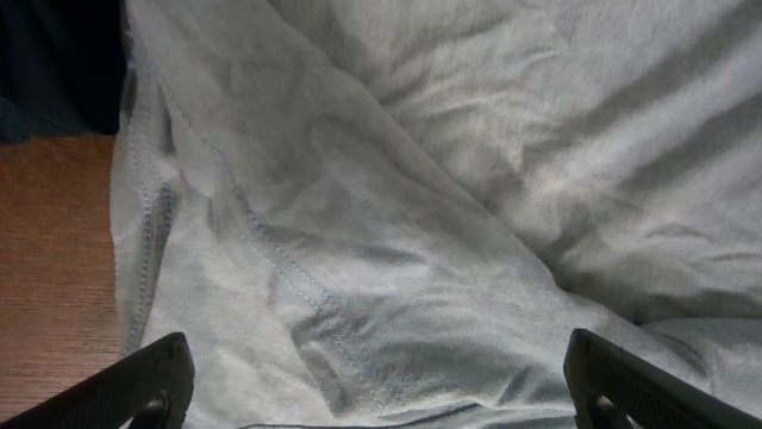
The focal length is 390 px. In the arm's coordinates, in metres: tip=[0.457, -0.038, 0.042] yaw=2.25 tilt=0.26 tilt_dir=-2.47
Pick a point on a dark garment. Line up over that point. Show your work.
Dark garment: at (62, 54)
Where the gripper would land: (379, 288)
Error right in the picture ≈ -0.083 m
Error up in the picture ≈ 0.072 m
Picture right, in the arm's axes = (cos(yaw), sin(yaw)) = (cos(2.25), sin(2.25)) = (-0.628, 0.778)
Picture up, in the arm's axes = (-sin(yaw), cos(yaw)) = (-0.778, -0.628)
Move = error right × picture right + error up × picture up = -0.083 × (-0.628, 0.778) + 0.072 × (-0.778, -0.628) = (-0.004, -0.110) m
New position = tip + move = (0.457, -0.038) + (-0.004, -0.110) = (0.453, -0.148) m
Distance to move = √((-0.004)² + (-0.110)²) = 0.110 m
Lined up already (within 0.02 m)? 0.110 ≥ 0.02, so no
